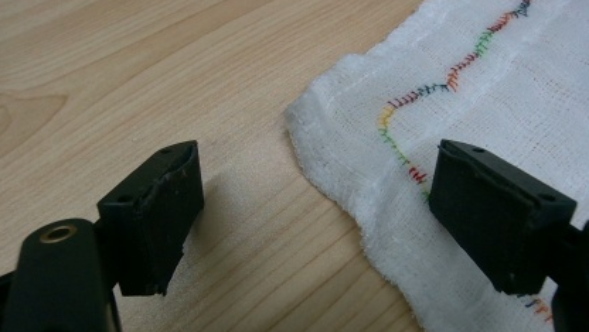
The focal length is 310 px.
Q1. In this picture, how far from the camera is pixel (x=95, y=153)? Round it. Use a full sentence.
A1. The depth of pixel (x=95, y=153) is 11 cm.

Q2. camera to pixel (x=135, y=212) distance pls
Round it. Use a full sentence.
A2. Looking through the camera, pixel (x=135, y=212) is about 6 cm away.

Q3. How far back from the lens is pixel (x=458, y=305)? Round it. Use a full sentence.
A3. The distance between the lens and pixel (x=458, y=305) is 9 cm.

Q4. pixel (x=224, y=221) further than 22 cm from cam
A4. nope

